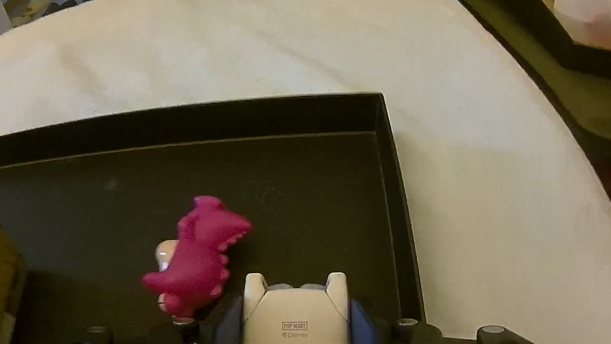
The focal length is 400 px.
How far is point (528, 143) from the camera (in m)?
0.258
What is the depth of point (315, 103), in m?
0.249
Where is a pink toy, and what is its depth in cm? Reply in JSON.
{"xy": [191, 278], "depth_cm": 18.5}
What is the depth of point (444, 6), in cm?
39.3
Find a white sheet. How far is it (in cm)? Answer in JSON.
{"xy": [521, 244], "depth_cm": 21.0}
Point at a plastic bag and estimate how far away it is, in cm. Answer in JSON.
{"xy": [602, 9], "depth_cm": 30.5}
